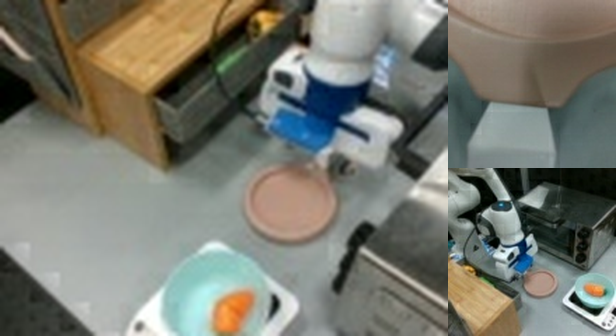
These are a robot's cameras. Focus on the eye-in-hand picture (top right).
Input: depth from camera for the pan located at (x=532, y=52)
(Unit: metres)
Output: 0.06
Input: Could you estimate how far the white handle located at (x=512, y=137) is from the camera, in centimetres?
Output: 5
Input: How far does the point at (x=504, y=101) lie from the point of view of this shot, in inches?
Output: 3
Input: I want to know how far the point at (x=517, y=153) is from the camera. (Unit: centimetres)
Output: 5
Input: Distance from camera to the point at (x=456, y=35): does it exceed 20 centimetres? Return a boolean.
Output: false
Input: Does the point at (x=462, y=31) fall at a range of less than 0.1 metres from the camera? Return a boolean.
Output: true
